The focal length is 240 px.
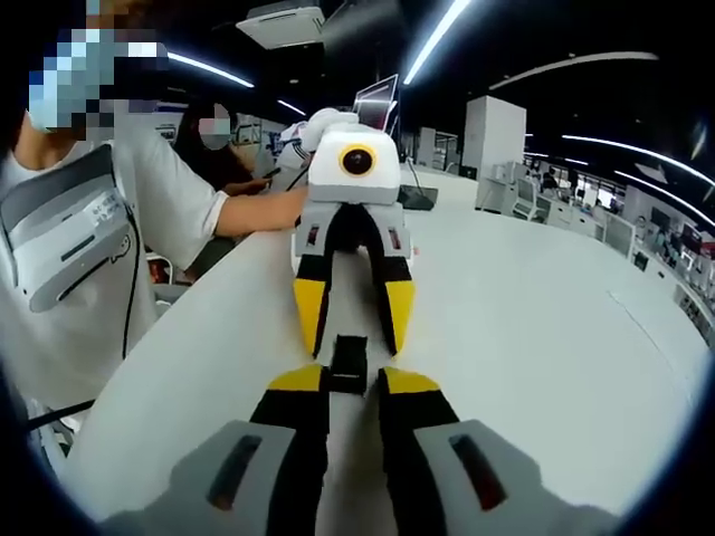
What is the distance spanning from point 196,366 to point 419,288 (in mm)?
208

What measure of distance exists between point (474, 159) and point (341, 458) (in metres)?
5.233

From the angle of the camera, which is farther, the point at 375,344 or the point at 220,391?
the point at 375,344

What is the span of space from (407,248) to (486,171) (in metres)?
4.883

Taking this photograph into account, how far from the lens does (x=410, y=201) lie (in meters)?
0.531

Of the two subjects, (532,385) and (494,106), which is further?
(494,106)

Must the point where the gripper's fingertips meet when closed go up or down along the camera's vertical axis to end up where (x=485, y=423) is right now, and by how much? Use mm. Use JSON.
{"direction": "down", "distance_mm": 36}

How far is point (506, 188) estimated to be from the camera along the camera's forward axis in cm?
322.3

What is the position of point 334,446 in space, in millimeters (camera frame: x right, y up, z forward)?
(-11, -87, 92)

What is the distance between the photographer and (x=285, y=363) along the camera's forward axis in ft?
0.450

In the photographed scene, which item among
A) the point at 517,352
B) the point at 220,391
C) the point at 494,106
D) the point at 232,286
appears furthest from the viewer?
the point at 494,106

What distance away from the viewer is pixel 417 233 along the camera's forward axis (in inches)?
15.25

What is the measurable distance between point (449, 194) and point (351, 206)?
2.038m

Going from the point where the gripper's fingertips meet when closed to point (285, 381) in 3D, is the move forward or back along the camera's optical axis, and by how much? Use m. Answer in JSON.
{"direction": "back", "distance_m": 0.037}

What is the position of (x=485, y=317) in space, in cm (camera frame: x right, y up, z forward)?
(12.0, -4.6, 19.4)

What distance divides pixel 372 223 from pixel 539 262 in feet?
1.122

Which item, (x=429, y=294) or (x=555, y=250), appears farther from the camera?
(x=555, y=250)

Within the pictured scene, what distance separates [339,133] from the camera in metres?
0.165

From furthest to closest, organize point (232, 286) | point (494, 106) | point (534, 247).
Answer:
point (494, 106)
point (534, 247)
point (232, 286)

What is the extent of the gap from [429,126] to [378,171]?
572.4 centimetres

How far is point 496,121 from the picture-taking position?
3429mm

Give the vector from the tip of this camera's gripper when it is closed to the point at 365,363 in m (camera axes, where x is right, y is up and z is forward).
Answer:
(-0.006, -0.001, 0.004)

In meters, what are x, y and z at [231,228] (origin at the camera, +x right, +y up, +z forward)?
(-0.197, 0.064, 0.336)

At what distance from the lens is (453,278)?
257 mm

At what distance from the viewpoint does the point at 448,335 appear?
0.564ft

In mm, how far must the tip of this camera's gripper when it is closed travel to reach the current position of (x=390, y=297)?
48

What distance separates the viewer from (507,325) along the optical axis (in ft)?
0.602
